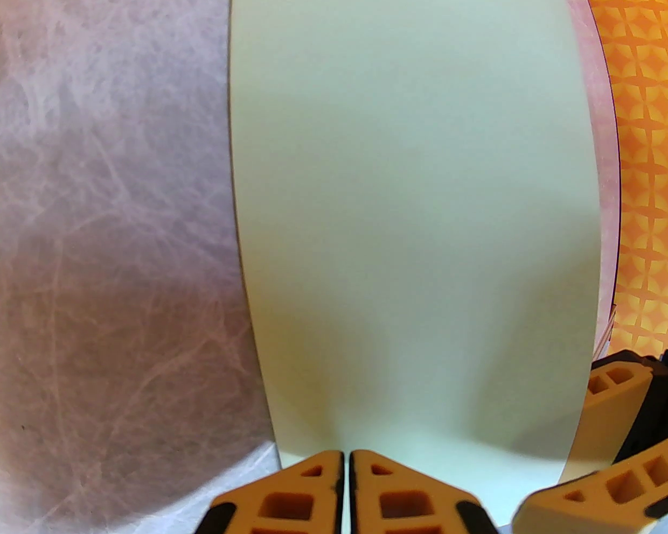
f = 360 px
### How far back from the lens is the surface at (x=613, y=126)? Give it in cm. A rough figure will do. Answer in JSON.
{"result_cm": 35}

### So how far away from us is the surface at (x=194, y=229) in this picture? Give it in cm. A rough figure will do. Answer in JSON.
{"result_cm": 8}

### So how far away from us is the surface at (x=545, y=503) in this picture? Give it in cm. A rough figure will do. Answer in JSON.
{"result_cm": 6}

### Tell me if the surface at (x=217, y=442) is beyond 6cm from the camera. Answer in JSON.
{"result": true}

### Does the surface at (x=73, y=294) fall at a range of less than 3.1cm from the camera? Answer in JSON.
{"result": false}

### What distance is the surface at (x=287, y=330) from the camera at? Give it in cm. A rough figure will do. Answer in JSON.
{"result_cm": 9}

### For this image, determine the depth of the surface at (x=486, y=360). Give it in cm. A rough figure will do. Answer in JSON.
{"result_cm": 8}

